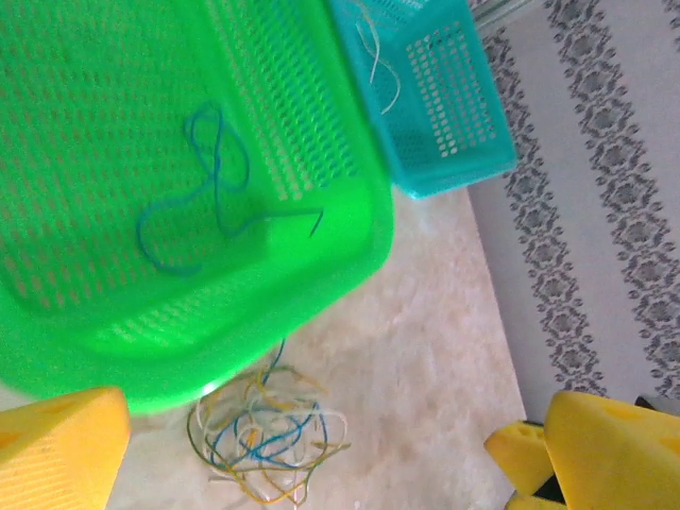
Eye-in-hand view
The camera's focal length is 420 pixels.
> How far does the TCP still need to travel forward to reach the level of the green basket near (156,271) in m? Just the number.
0.156
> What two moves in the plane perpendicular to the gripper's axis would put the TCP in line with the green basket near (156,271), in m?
left 0.110, down 0.047
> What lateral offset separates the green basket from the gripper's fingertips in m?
left 0.110
